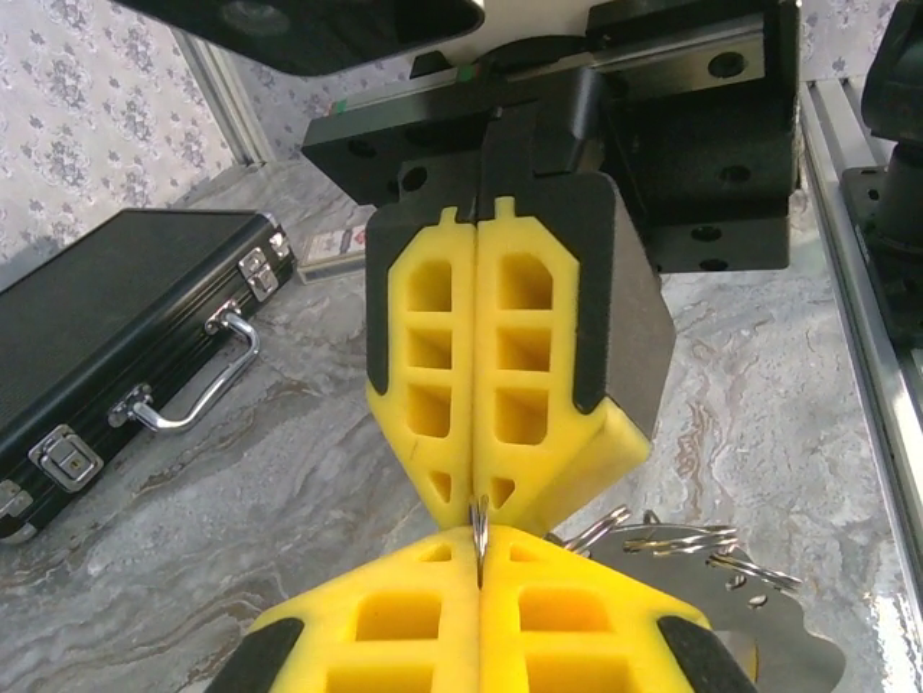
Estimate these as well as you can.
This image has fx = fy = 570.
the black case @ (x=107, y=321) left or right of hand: Left.
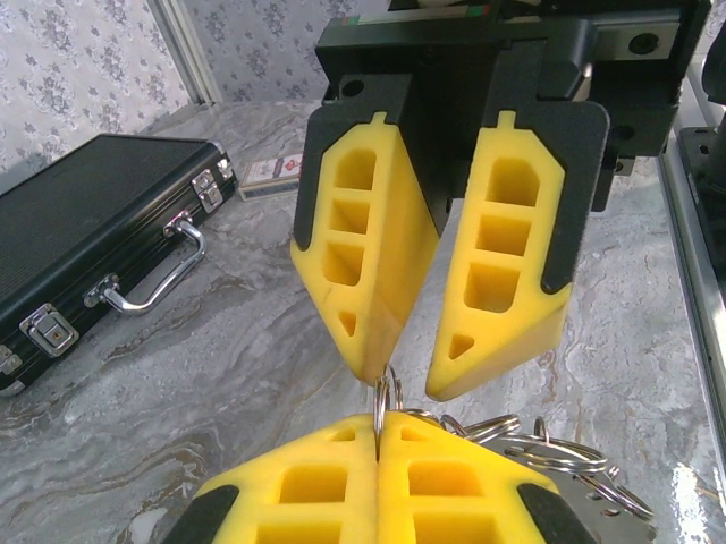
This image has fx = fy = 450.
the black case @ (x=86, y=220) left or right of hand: Left.
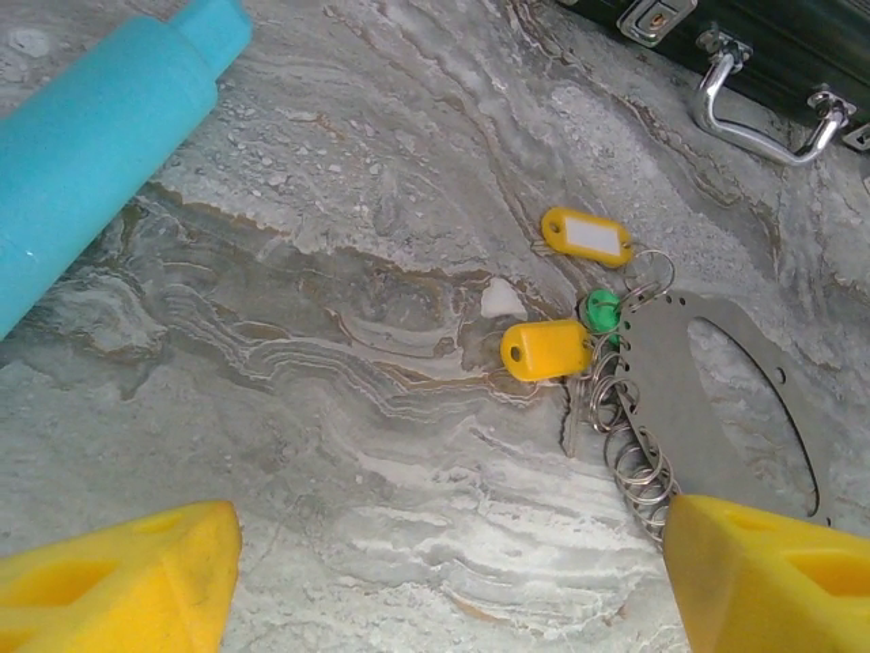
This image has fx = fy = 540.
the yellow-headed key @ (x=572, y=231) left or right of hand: Right.
